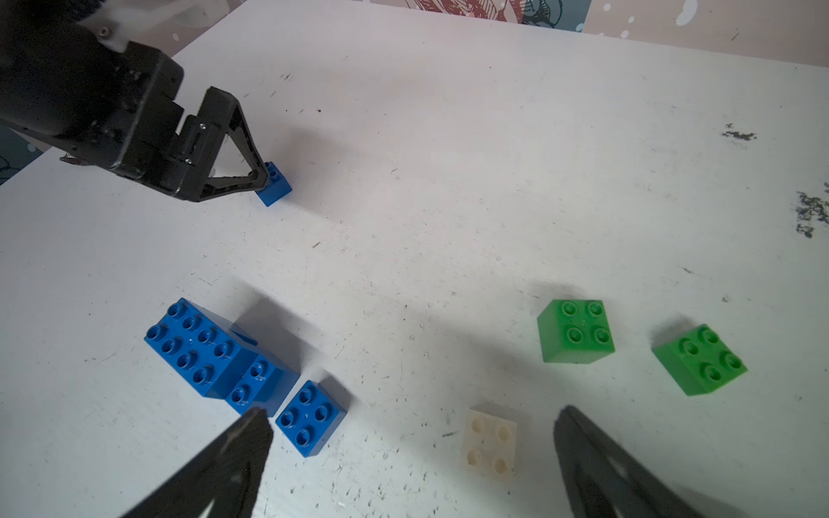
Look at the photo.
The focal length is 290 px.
Prompt: Using screen coordinates where y increases downward, is the dy needed to move a cursor from the white brick at pixel [489, 442] to the blue lego assembly negative or positive?
(A) positive (B) negative
Response: (B)

Prompt: If the arm must stay on the far side of the blue lego assembly from the white brick at pixel [489, 442], which side of the blue lego assembly should it be on, left or right?
(A) right (B) left
Response: (B)

Prompt: Splitting the picture with one vertical line so the white brick at pixel [489, 442] and the blue lego assembly land on different sides, which side gets the white brick at pixel [489, 442]: right or left?
(A) right (B) left
Response: (A)

